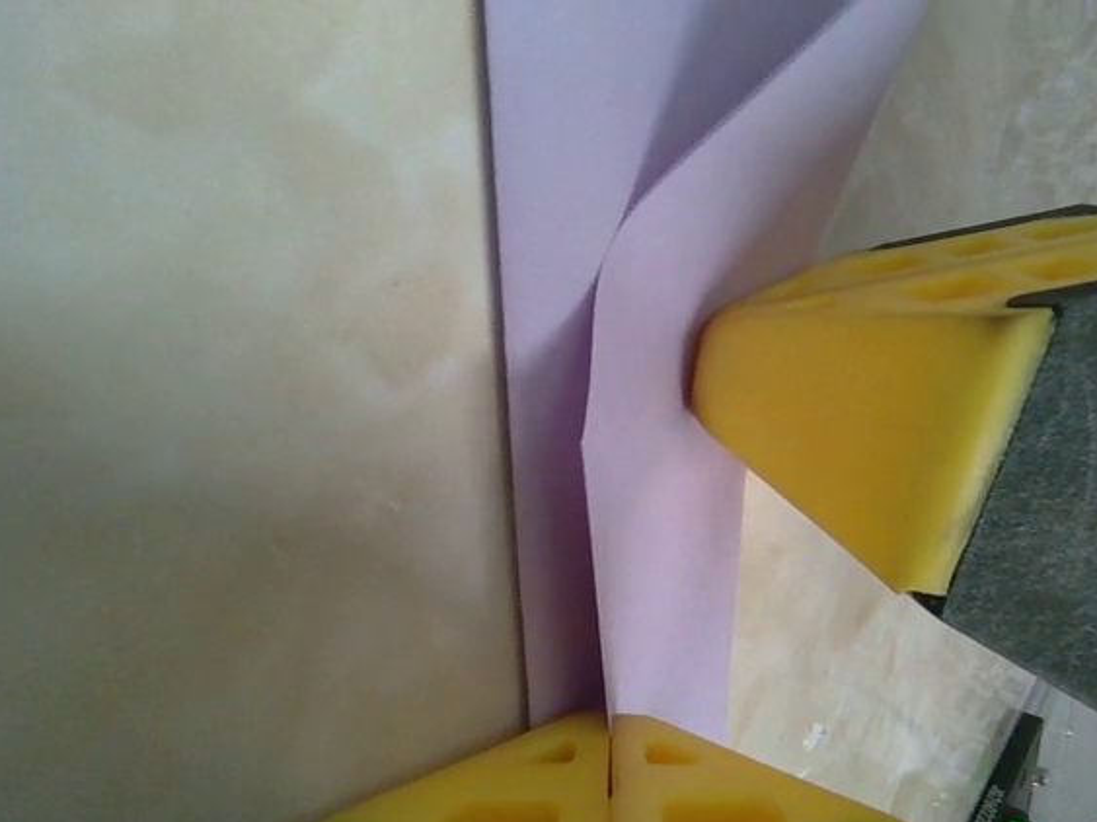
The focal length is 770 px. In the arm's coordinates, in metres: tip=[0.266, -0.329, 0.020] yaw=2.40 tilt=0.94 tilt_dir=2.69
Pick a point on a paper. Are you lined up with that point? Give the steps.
Paper: pixel (679, 141)
Where the gripper would land if lowered straight down: (578, 739)
Error right in the image ≈ 0.015 m
Error up in the image ≈ 0.072 m
Image right, in the arm's axes = (cos(yaw), sin(yaw)) = (cos(2.40), sin(2.40)) = (-0.737, 0.675)
Image up, in the arm's axes = (-sin(yaw), cos(yaw)) = (-0.675, -0.737)
Move = error right * image right + error up * image up = 0.015 * (-0.737, 0.675) + 0.072 * (-0.675, -0.737) = (-0.060, -0.043) m
Goal = tip + move = (0.266, -0.329) + (-0.060, -0.043) = (0.206, -0.372) m
Length of the move = sqrt((-0.060)^2 + (-0.043)^2) = 0.074 m
Lined up (within 0.02 m)? 0.074 >= 0.02, so no
